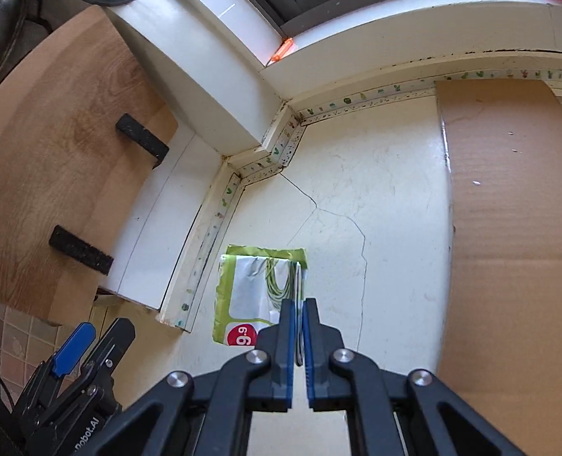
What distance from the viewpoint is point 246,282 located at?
0.135 metres

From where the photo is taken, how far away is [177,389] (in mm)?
60

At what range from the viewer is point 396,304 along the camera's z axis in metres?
0.177

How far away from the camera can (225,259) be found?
137 mm

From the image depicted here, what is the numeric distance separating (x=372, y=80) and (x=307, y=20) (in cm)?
17.6

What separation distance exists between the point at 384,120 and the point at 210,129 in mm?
241

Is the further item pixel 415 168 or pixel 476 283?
pixel 415 168

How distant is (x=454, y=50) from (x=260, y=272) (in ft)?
1.112

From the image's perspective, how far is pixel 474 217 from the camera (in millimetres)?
157

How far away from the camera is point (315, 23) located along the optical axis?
1.058 ft

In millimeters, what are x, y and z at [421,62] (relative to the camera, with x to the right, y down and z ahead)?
(173, -215, 238)

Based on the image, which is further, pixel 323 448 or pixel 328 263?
pixel 328 263

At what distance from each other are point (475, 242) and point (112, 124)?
0.361 metres

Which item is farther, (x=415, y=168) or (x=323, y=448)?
(x=415, y=168)

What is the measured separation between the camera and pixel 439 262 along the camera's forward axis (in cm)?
17.0

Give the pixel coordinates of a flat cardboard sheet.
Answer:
(525,223)

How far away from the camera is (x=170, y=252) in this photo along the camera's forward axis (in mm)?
333

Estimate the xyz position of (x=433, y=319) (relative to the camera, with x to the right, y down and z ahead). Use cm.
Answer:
(11.0, 6.6, 15.2)
